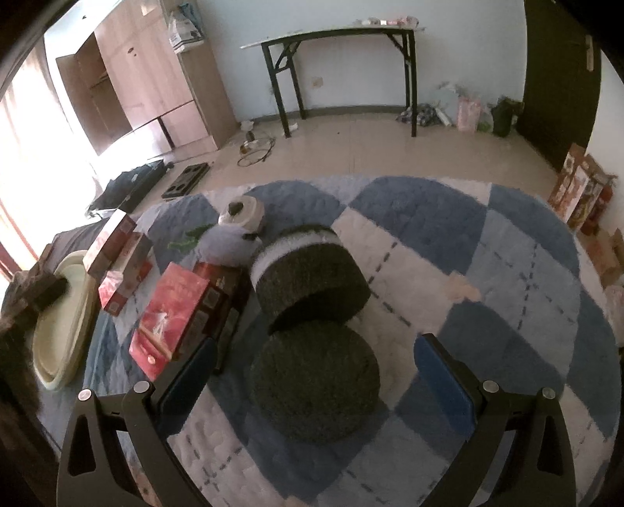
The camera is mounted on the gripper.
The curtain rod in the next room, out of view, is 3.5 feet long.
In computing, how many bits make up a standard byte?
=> A standard byte is made up of eight bits.
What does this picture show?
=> A gripper is held over a blue and white diamond-patterned quilted cover, with two dark round objects, several red boxes and other items on it.
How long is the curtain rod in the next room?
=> 3.5 feet
Can you tell how far pixel [474, 102] is from the camera? Round it.
=> 46 inches
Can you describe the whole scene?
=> In a room with pale walls, a gripper reaches over a surface covered by a blue and white quilted cloth, where dark round objects, red boxes and a pale oval tray or basin are gathered. Behind it, a narrow table with dark legs stands against the wall. There is a wooden cabinet and a bright curtained window on the left, and a dark door on the right.
Please verify whether the lens is less than 2.1 inches from the point at [316, 386]. (Y/N)
=> N
